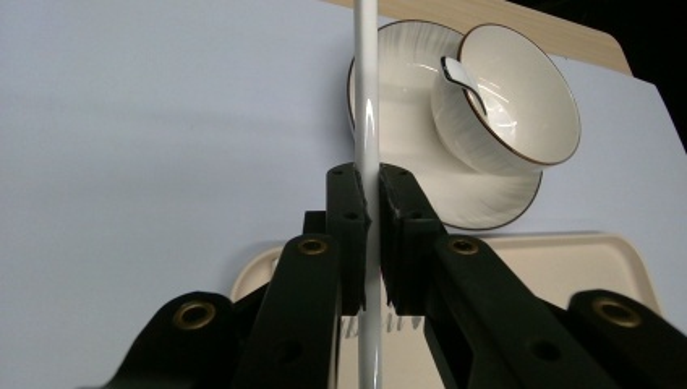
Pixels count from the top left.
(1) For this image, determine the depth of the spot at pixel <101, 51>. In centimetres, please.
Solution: 21.3
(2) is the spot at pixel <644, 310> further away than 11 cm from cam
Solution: no
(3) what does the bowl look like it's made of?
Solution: It looks like glazed ceramic.
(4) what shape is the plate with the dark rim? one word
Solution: round
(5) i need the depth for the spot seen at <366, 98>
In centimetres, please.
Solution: 10.3
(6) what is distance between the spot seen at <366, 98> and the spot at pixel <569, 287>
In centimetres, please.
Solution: 29.9
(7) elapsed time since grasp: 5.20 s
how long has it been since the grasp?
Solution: It has been 5.20 s since the grasp.
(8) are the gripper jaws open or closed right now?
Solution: closed on a white rod
